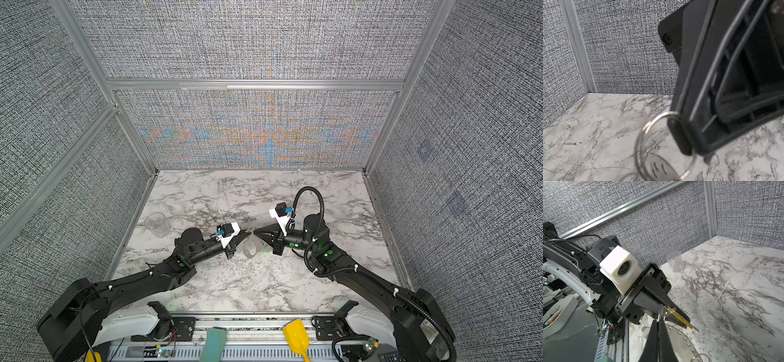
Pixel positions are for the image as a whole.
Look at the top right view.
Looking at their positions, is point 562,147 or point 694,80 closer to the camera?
point 694,80

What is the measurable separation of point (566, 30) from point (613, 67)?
21.7 centimetres

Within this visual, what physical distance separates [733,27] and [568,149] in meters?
0.505

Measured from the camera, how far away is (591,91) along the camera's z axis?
0.856 meters

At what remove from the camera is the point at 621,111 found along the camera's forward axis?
627 millimetres

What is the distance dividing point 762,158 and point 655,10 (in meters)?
0.479

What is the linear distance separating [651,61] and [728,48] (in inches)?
26.38

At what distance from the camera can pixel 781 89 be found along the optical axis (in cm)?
11.0

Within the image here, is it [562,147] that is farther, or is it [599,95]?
[599,95]

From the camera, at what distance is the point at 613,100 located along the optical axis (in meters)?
0.703

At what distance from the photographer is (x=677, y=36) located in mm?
143

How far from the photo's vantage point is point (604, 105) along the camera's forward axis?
0.682 m

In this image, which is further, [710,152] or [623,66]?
[623,66]

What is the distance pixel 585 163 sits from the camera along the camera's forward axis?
43.4 centimetres

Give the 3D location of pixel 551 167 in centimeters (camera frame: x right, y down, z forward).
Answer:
(-26.3, 16.8, 42.7)

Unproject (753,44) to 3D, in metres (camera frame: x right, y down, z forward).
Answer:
(0.040, -0.019, 0.111)

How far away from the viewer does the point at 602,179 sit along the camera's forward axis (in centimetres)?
38.7

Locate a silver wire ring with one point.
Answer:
(637,144)
